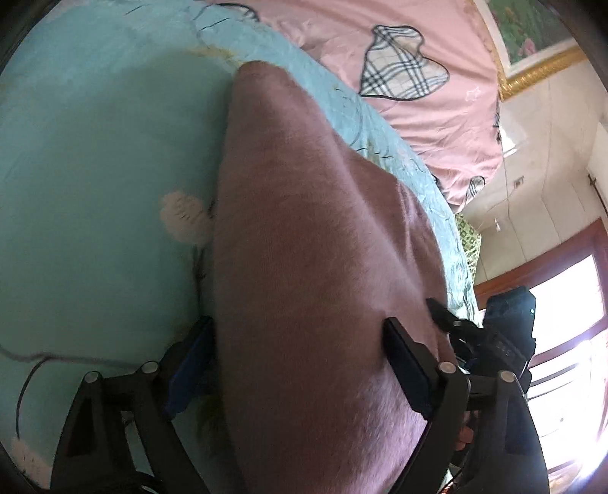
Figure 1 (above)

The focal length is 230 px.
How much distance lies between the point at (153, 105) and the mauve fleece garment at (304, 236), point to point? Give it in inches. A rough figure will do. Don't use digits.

Five inches.

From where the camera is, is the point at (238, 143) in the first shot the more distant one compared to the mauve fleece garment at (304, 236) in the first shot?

Yes.

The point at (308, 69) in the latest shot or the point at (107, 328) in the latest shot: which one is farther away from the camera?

The point at (308, 69) in the latest shot.

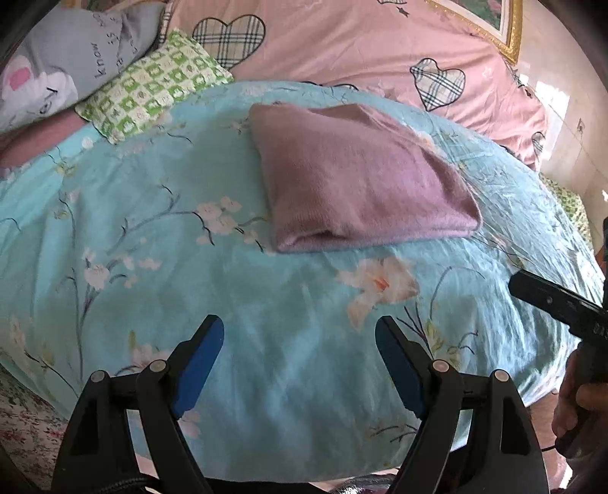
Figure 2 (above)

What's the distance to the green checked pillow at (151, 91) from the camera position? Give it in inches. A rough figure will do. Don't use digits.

Fourteen inches.

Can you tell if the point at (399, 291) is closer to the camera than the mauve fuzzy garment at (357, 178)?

Yes.

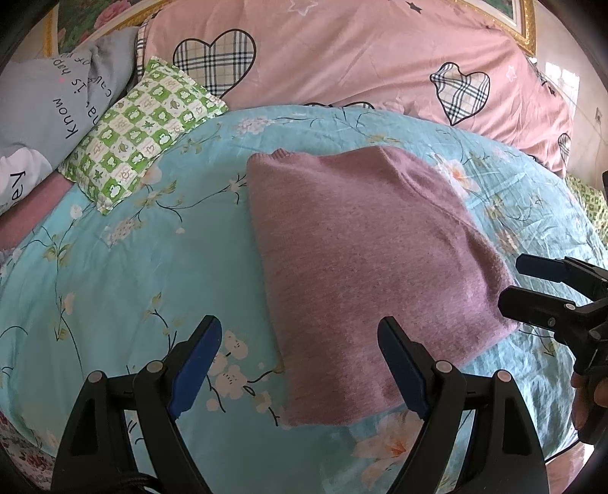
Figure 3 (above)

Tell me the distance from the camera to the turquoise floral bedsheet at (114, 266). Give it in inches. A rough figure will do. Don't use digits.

Nine inches.

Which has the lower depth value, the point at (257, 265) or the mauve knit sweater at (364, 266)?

The mauve knit sweater at (364, 266).

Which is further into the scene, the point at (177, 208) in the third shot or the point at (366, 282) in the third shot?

The point at (177, 208) in the third shot.

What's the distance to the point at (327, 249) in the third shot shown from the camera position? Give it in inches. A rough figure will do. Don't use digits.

Seven inches.

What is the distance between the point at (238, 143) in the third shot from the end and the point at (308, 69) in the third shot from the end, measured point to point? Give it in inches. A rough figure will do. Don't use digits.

Nine inches.

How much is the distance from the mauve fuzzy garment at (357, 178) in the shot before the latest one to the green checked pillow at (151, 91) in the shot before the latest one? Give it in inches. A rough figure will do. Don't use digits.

Twenty-one inches.

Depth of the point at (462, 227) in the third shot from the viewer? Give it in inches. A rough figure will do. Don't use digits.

Eight inches.

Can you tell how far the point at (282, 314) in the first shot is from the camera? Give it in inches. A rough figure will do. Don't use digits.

Three inches.

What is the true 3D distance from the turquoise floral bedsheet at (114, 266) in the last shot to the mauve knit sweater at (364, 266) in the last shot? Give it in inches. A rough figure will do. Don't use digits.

Twelve inches.

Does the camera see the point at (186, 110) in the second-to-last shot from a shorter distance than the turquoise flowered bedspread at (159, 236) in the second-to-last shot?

No.

